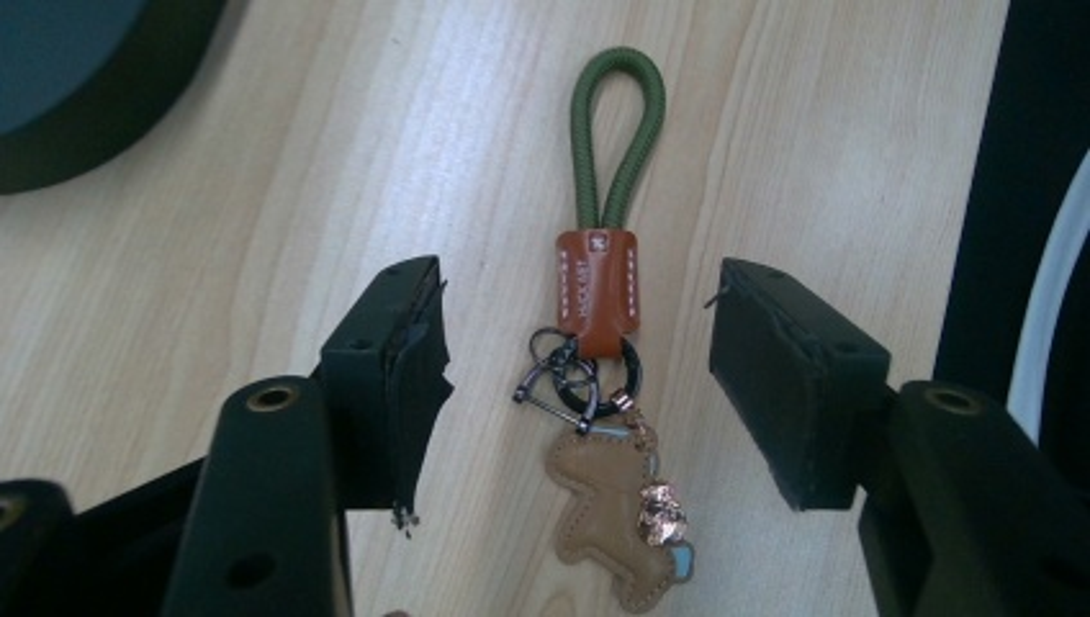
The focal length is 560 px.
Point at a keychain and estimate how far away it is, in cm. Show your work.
Position in the image: (623, 520)
Edges: (578, 80), (608, 567)
Size in the image = √((608 - 578)² + (567 - 80)²) = 488 px
Real size ≈ 15.9 cm
Distance from the camera = focal length · real size / size in the image = 560 · 15.9 / 488 = 18.2 cm
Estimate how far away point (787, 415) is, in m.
0.086
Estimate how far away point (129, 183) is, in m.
0.185
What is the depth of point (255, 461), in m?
0.063
